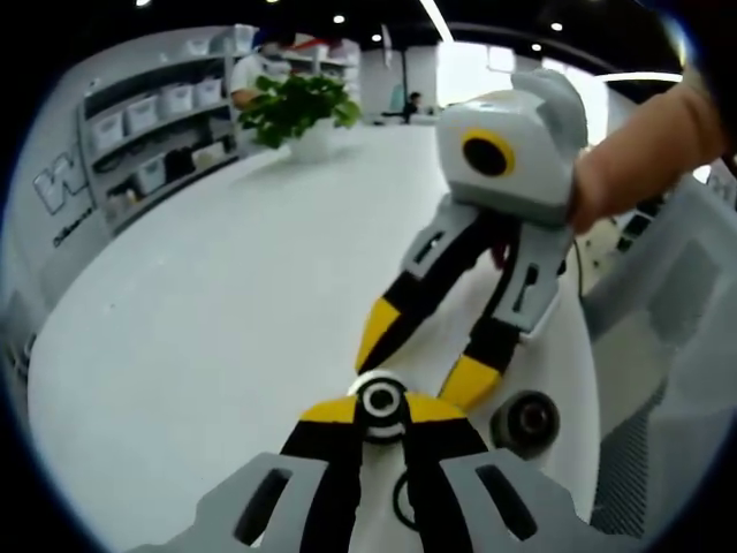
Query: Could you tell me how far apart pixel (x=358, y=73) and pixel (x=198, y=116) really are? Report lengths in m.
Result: I get 2.949 m.
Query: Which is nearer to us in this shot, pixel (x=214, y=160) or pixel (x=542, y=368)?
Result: The closer one is pixel (x=542, y=368).
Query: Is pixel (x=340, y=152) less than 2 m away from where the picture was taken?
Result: yes
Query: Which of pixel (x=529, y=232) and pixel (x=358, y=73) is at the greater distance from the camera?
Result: Pixel (x=358, y=73) is the more distant one.
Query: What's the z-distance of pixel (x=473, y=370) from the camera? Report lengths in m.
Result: I'd estimate 0.105 m.
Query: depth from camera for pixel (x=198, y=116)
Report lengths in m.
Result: Roughly 1.449 m.
